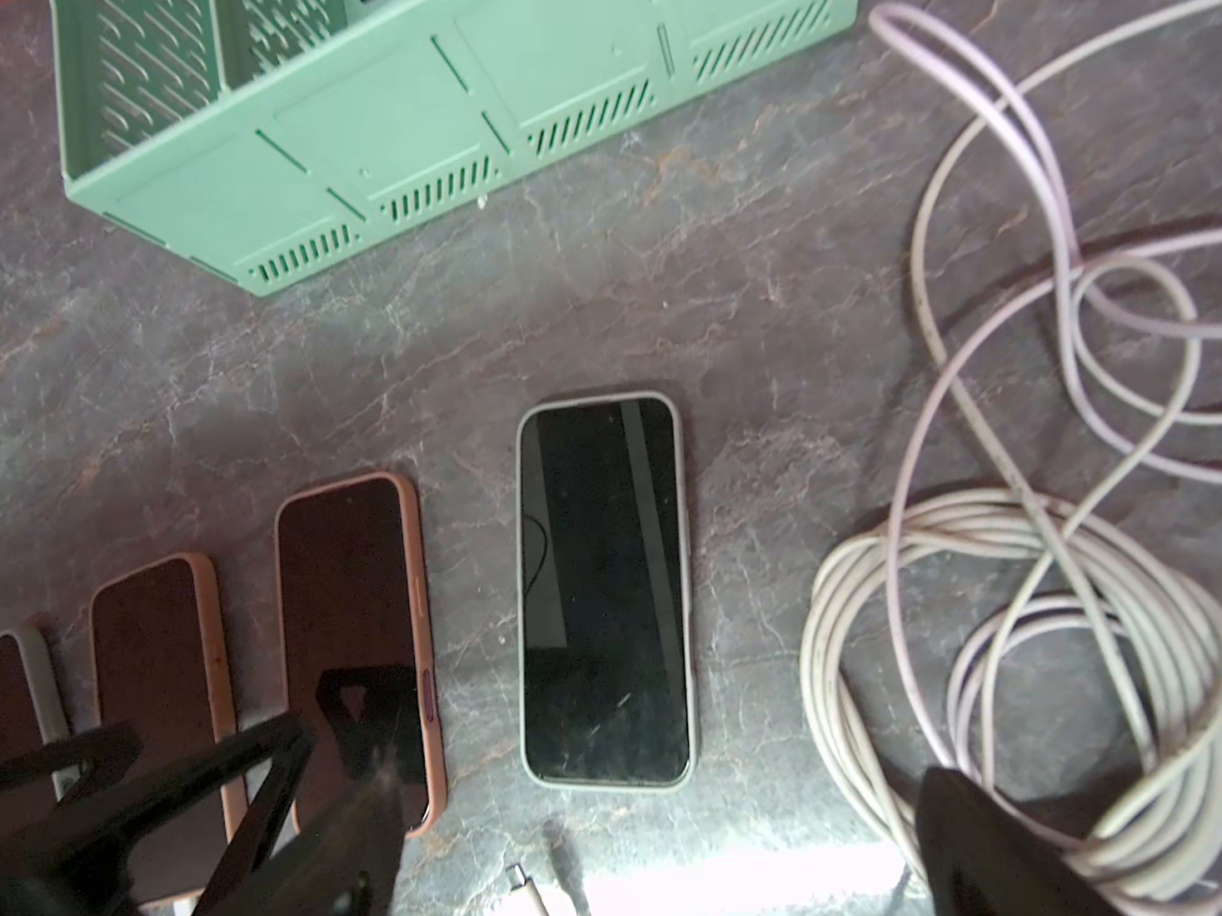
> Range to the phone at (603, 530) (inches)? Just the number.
9
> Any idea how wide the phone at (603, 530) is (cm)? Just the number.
8
